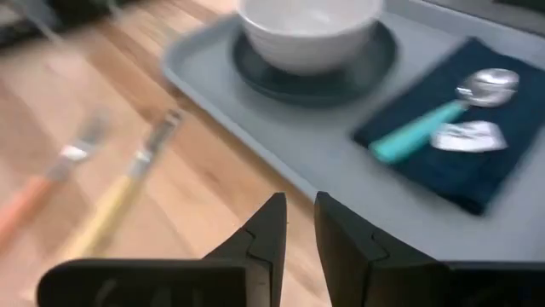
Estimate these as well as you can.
1. Between saying the orange handle at pixel <23, 205> is on the photo's right and saying it is on the photo's left, which is the mistake, the second or the first?
the first
2. Suppose the lens faces north horizontally: is the turquoise handle at pixel <402, 141> more to the west or east of the image centre?
east
3. Which side should I shove the turquoise handle at pixel <402, 141> from, right or left, so it slides out of the frame across the closer side edge?
left
